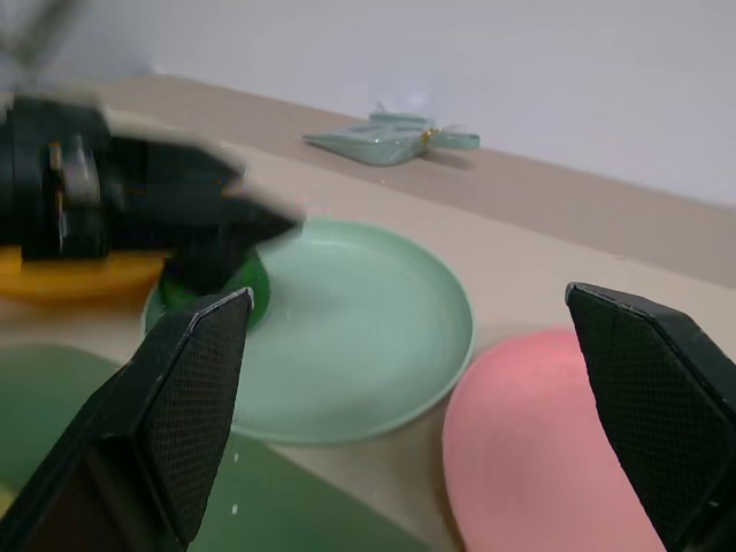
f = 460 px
Input: Depth check: is the dark green toy @ 260,285 in front of point 705,421 from the camera's point of view?
Output: No.
Input: Work out how far point 41,156 is from the camera's viewpoint. Measure in centimeters.
Output: ~15.1 cm.
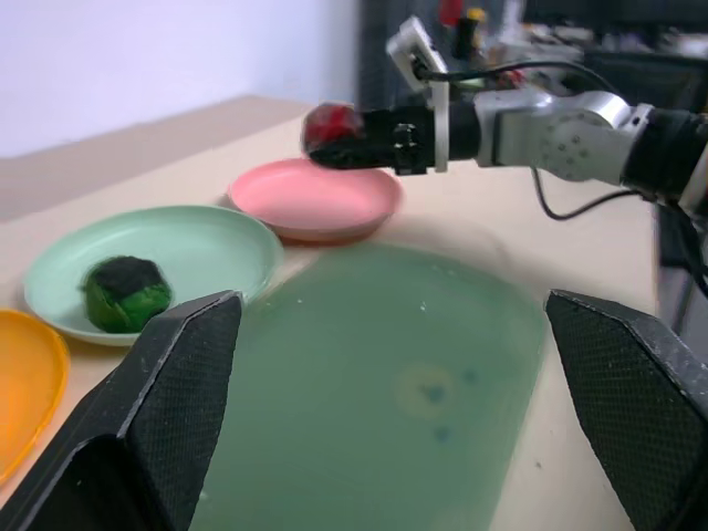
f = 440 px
Input: Depth check: is point 470,378 in front of point 257,285 from the camera's point of view?
Output: Yes.
Input: Work out how far the pink plate @ 315,199 is from the camera's viewpoint. Measure in centimeters.
Output: ~50.8 cm.
